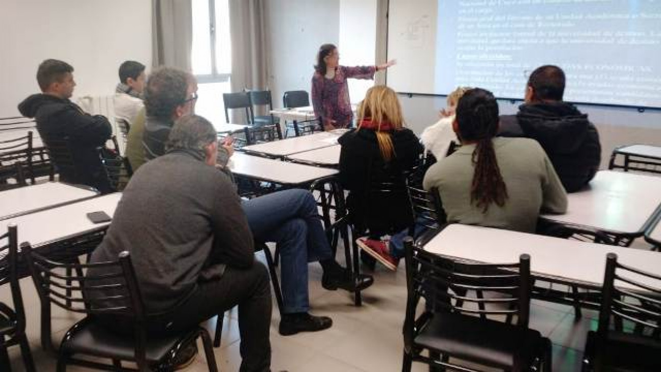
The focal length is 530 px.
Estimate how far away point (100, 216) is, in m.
2.140
